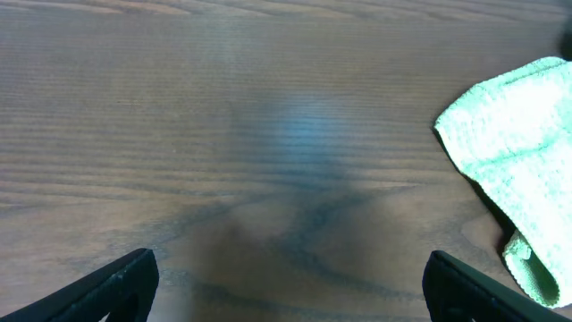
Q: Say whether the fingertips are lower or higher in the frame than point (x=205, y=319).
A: The fingertips are higher in the frame.
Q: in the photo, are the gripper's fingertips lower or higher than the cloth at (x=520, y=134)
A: In the photo, the gripper's fingertips appear lower than the cloth at (x=520, y=134).
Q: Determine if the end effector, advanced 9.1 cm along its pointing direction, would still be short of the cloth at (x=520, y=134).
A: Yes
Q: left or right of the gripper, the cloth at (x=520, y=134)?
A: Going by the photo, right.
